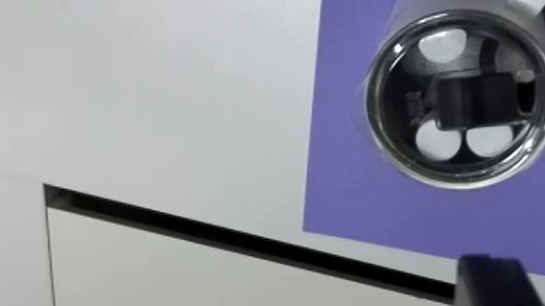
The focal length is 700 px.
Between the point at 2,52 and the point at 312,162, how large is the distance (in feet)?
0.668

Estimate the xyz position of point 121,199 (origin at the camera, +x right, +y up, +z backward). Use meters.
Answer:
(-0.103, -0.033, -0.505)

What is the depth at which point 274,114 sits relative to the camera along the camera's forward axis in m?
0.442

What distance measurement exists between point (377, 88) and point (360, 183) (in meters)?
0.142

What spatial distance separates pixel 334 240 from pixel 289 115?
0.093m

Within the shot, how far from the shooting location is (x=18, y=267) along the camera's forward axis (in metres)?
0.561

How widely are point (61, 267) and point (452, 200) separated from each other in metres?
0.300

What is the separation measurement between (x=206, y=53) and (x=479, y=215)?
0.639 feet

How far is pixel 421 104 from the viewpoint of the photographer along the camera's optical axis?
314mm

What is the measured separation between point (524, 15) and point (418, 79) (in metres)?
0.052

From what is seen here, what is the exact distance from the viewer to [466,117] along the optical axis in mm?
307

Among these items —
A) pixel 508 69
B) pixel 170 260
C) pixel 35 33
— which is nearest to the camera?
pixel 508 69

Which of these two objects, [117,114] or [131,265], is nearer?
[117,114]

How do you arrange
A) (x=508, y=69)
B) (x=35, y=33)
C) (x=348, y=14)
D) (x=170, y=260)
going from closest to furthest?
1. (x=508, y=69)
2. (x=348, y=14)
3. (x=35, y=33)
4. (x=170, y=260)

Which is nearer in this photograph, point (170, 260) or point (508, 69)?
point (508, 69)

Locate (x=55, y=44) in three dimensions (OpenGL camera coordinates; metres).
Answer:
(-0.130, 0.064, -0.460)

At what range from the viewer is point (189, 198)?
48.9 centimetres

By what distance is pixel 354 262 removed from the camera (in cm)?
49.2

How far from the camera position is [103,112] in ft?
1.556

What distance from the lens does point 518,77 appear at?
0.300 meters

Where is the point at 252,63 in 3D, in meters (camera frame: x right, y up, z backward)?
(-0.010, 0.052, -0.431)

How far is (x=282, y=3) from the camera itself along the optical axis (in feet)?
1.342

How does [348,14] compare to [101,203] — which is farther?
[101,203]
